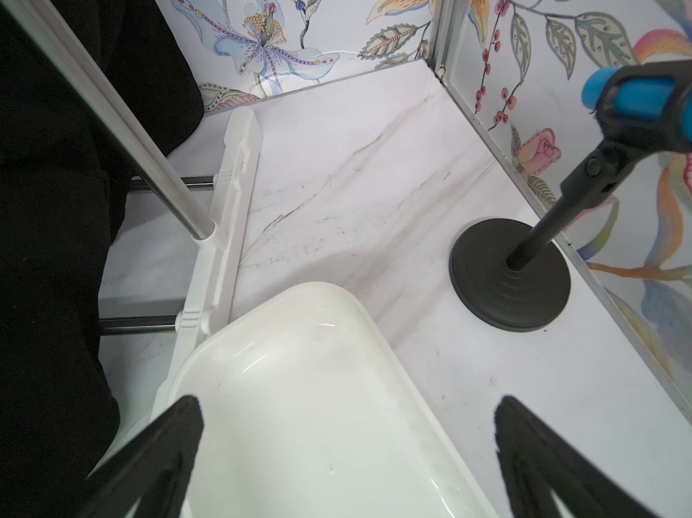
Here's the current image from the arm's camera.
1. How much reach is still needed along the approach axis to get level with the white tray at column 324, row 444?
93 millimeters
2. Could you tell me how far to the left or right the white tray is from the fingers?
19 millimeters left
3. To point directly at the white tray, which way does the arm need to shift in the wrist camera view, upward or downward?
down
